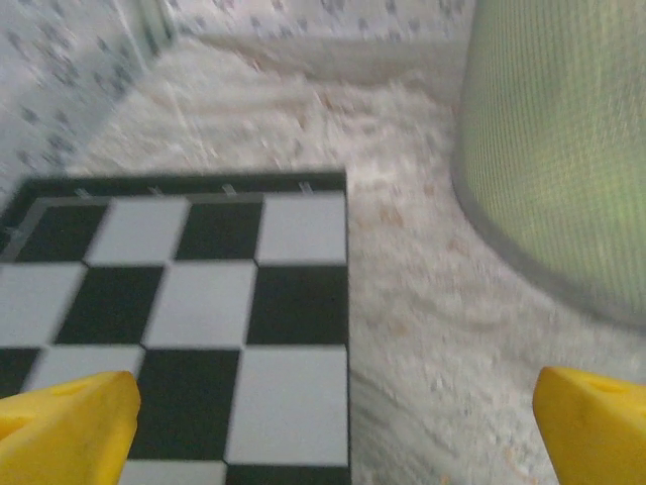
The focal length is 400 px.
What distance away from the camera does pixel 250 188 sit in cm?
20.5

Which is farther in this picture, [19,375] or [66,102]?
[66,102]

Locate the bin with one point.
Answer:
(565, 152)

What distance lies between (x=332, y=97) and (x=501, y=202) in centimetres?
17.7

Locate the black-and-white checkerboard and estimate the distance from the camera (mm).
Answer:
(182,303), 165 mm

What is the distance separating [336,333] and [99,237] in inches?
4.91

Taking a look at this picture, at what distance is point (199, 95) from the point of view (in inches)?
13.14

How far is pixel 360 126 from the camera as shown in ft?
0.974

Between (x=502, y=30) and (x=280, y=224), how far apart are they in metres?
0.131

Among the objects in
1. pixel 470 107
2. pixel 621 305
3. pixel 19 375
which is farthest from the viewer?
pixel 470 107

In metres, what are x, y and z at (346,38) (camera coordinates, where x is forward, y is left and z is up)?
(0.385, -0.018, 0.199)

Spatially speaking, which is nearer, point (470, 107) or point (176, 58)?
point (470, 107)

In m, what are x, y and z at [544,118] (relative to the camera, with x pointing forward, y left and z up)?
(0.161, -0.089, 0.051)

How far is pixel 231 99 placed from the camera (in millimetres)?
327

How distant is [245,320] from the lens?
0.159 m

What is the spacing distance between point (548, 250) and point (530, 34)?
3.70 inches

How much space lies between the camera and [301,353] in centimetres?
15.0

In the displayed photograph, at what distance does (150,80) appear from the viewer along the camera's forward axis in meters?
0.354

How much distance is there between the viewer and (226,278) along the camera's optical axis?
172mm
